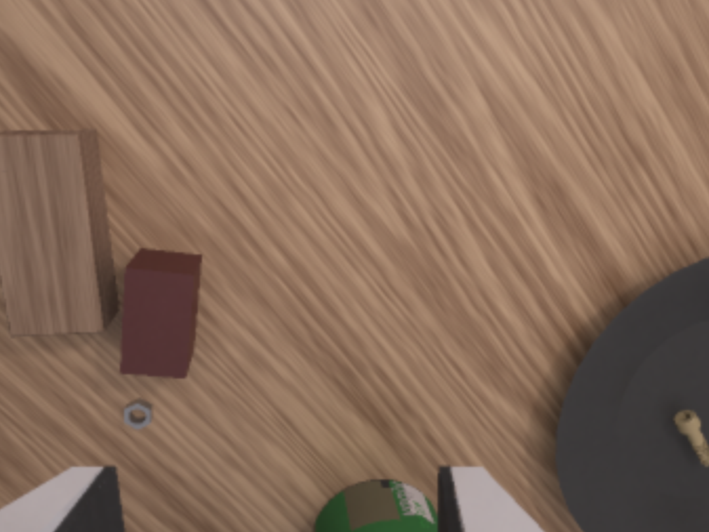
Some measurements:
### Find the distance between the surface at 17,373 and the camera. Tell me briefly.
The surface at 17,373 lies at roughly 0.334 m from the camera.

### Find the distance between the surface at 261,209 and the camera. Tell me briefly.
The surface at 261,209 lies at roughly 0.328 m from the camera.

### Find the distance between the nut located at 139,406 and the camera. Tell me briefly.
The nut located at 139,406 lies at roughly 0.338 m from the camera.

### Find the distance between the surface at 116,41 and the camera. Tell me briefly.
The surface at 116,41 lies at roughly 0.303 m from the camera.

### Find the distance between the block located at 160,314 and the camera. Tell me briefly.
The block located at 160,314 lies at roughly 0.297 m from the camera.

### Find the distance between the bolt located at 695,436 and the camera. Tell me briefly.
The bolt located at 695,436 lies at roughly 0.374 m from the camera.

